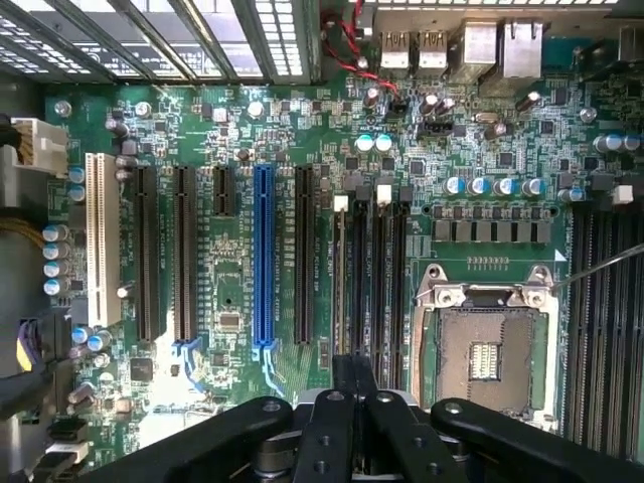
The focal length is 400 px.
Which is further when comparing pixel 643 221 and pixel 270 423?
pixel 643 221

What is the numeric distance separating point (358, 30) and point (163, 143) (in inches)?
4.40

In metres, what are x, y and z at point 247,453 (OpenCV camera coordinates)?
(-0.018, 0.050, 0.095)

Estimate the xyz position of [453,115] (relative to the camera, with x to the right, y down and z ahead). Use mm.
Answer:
(68, -67, 202)

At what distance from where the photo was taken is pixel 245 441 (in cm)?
9.3

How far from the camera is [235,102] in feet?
0.669

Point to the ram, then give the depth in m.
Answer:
(343, 292), 0.207 m

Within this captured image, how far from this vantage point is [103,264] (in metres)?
0.194

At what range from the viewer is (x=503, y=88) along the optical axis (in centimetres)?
18.9

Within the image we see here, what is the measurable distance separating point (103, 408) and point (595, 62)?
31.2 cm

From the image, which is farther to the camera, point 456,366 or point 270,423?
point 456,366

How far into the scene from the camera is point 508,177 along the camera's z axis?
0.204 metres

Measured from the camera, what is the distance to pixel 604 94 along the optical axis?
0.202 m

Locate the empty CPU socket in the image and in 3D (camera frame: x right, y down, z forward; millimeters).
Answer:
(483, 352), at (85, 56, 207)

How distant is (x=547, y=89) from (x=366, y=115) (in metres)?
0.094

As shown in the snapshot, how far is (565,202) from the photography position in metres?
0.204

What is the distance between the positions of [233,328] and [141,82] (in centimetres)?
13.6

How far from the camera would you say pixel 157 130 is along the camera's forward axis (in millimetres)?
204
